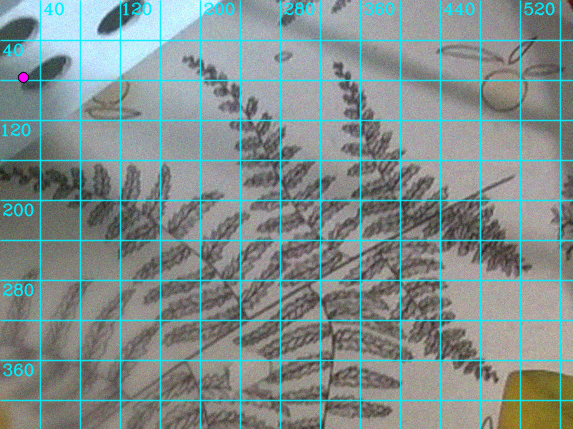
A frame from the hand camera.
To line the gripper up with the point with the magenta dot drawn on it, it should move 3 cm to the left and 4 cm up.
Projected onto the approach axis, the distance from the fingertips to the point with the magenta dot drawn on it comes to 3 cm.
